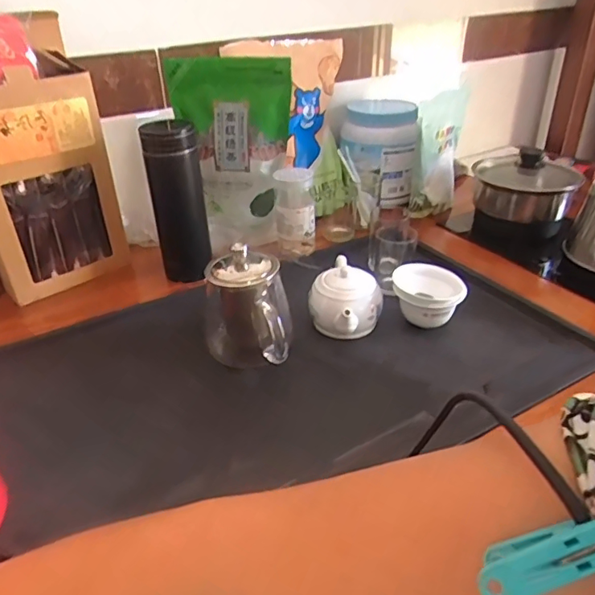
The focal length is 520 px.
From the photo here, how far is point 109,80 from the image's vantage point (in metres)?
0.643

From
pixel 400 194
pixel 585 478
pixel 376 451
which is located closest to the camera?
pixel 585 478

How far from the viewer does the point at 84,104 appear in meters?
0.581

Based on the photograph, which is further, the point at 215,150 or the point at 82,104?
the point at 215,150

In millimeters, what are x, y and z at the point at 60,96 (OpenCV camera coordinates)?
(-257, -218, 567)

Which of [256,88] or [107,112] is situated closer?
[256,88]

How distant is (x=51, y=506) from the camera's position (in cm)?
42.0

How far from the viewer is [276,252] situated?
2.268 feet

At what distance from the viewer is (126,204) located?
0.712 m

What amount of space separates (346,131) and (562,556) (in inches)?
24.14

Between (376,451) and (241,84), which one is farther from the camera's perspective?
(241,84)

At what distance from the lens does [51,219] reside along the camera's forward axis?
0.620 meters

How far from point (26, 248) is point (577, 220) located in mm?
665

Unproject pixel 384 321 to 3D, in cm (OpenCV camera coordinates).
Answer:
(9.7, 2.7, 58.5)

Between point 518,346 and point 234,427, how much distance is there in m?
0.305

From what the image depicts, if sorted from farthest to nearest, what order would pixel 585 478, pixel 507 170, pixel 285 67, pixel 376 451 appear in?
pixel 507 170 → pixel 285 67 → pixel 376 451 → pixel 585 478

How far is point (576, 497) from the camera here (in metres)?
0.174

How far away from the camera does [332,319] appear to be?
56.7 centimetres

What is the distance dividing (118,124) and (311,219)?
0.883ft

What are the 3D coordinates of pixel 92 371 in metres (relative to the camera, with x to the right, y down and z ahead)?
(-0.213, 0.077, 0.544)

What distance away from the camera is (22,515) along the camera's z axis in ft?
1.349

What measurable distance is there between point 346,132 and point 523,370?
1.228ft

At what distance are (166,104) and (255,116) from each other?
0.122 meters
